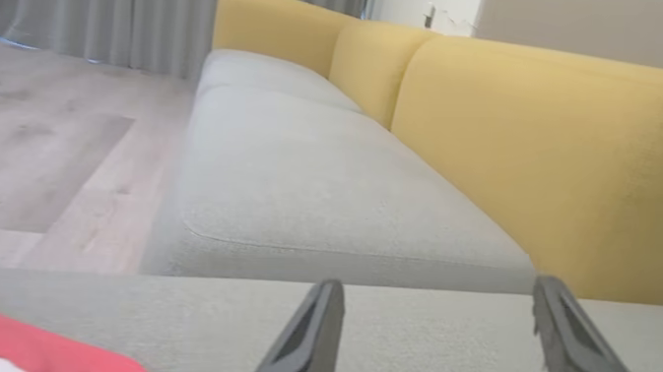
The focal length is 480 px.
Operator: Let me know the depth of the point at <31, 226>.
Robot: Roughly 120.3 cm.
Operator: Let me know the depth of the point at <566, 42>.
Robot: Roughly 121.4 cm.
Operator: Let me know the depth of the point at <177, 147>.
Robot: Roughly 197.1 cm.
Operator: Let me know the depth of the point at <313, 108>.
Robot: Roughly 132.5 cm.
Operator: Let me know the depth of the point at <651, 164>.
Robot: Roughly 59.9 cm.
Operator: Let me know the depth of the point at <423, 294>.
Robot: Roughly 44.7 cm.
